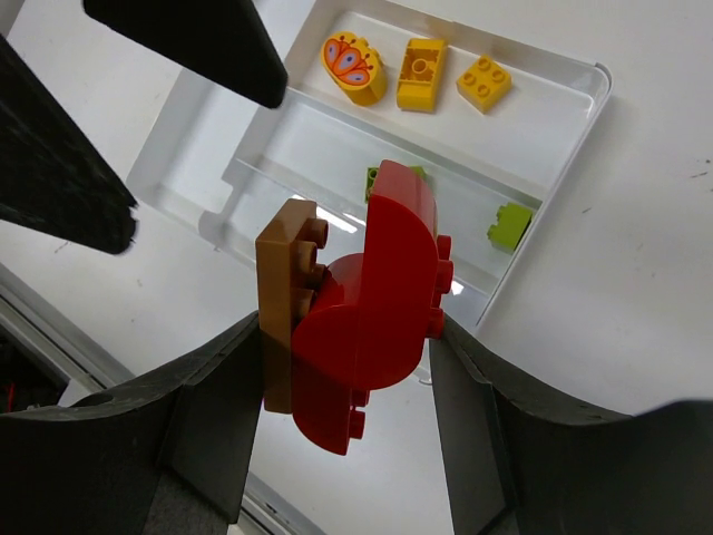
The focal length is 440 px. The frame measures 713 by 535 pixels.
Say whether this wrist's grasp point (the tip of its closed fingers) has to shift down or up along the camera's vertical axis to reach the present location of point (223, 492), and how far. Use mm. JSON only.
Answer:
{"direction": "down", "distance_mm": 33}

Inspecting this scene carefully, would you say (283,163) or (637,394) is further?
(283,163)

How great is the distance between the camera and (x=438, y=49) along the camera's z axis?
1.192 ft

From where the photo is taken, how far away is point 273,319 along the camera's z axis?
0.125m

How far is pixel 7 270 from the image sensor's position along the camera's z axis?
529 mm

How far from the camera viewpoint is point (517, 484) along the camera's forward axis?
6.2cm

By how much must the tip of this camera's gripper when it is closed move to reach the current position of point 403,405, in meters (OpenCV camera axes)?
(0.037, 0.098, 0.215)

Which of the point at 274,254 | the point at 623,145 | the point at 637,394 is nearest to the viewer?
the point at 274,254

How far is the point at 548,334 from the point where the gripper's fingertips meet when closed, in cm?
24.0

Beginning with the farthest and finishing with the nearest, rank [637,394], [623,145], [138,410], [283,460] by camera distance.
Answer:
[283,460] → [623,145] → [637,394] → [138,410]

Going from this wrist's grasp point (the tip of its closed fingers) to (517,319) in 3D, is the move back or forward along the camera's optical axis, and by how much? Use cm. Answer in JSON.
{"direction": "forward", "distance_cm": 19.5}

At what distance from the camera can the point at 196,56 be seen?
14.8 centimetres

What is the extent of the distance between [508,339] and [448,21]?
0.261 meters

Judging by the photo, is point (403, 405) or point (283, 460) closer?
point (403, 405)

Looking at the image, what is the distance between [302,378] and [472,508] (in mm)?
63

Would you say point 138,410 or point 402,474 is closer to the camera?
point 138,410

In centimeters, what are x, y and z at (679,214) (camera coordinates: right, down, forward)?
(23.0, -3.7, 31.9)

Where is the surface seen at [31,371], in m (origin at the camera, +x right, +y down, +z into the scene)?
(-0.377, 0.121, 0.487)

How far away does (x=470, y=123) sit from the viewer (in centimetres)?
37.0

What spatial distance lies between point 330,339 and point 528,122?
305 millimetres

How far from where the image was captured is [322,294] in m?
0.128

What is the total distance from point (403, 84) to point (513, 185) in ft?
0.415

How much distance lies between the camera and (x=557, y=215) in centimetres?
34.4

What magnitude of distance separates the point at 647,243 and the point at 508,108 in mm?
151

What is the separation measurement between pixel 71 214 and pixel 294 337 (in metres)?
0.063

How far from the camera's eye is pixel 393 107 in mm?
393

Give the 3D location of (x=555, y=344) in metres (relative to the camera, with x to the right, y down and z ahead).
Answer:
(0.145, 0.062, 0.334)
